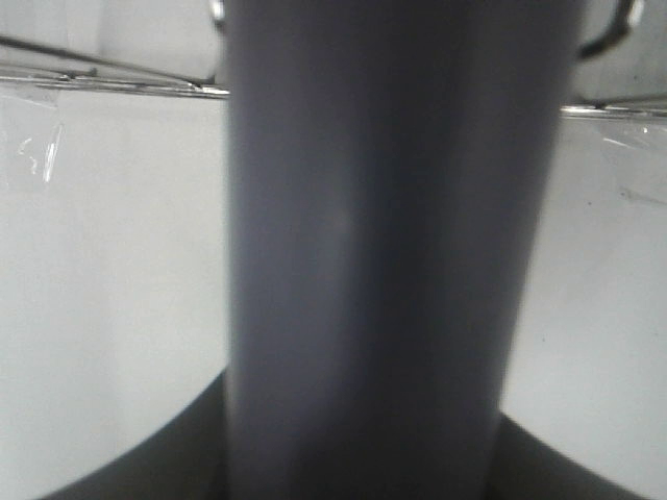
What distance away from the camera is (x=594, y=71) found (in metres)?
0.146

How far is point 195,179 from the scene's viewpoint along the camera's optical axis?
0.165m

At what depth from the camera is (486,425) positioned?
7.8 centimetres

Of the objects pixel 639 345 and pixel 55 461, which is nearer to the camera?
pixel 639 345

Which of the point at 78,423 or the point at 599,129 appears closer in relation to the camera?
the point at 599,129

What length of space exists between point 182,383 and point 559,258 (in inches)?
5.25

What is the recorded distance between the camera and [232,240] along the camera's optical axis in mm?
169

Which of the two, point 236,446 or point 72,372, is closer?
point 236,446

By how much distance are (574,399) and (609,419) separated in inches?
0.54

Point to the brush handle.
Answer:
[365, 261]

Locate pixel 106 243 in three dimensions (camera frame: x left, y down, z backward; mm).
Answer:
(75, 4, -173)

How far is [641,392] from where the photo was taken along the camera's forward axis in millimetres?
172

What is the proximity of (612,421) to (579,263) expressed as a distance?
0.190ft

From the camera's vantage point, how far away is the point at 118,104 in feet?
0.526

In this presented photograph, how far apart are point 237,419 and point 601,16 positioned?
5.36 inches

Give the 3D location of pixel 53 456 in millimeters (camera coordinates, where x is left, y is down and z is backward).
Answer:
(106, 85, -199)

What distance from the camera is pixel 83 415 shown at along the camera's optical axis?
0.632 feet

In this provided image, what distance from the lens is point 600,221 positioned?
15.8 cm
